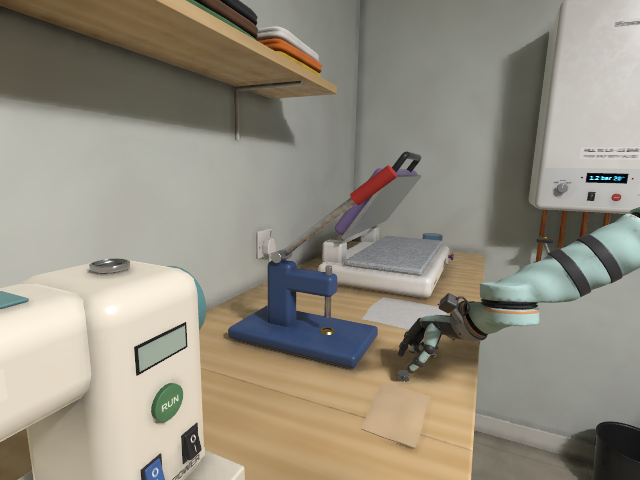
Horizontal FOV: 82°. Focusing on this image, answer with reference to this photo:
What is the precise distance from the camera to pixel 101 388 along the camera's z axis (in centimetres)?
27.9

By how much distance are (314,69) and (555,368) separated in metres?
1.637

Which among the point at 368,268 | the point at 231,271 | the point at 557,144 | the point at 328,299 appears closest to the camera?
the point at 328,299

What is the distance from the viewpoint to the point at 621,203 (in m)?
1.242

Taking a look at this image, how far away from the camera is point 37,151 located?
57.2 cm

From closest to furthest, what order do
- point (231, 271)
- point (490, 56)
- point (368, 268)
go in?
1. point (231, 271)
2. point (368, 268)
3. point (490, 56)

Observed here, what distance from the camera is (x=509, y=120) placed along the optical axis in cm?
157.9

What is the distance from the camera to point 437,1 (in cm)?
162.0

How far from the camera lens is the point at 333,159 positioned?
5.383 ft

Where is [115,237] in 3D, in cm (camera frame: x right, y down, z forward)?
(-39.2, -0.5, 70.7)

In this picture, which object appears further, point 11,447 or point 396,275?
point 396,275

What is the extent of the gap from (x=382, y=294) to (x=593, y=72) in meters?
1.017

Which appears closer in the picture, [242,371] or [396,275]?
[242,371]

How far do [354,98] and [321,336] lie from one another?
138.8 cm

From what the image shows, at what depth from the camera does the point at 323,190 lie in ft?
5.164

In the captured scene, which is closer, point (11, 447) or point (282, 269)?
point (11, 447)

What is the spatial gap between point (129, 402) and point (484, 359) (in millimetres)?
1820

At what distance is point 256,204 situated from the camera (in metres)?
1.127

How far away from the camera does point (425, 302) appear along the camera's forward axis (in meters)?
1.051

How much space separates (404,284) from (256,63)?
2.281 feet

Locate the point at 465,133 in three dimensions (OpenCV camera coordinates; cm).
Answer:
(65.4, -47.9, 165.8)

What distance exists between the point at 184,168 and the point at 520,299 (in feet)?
2.371

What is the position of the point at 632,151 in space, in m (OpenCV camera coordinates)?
(1.023, -0.290, 1.208)
